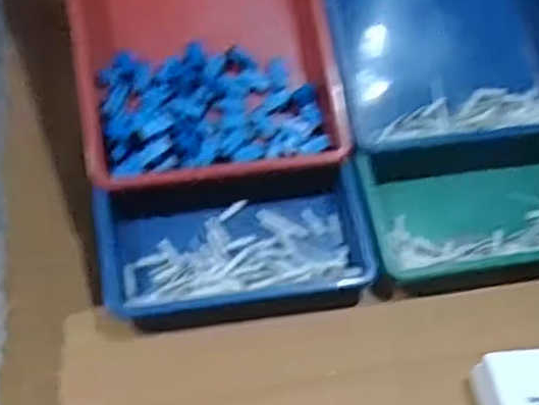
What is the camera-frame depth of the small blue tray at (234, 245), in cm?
65.2
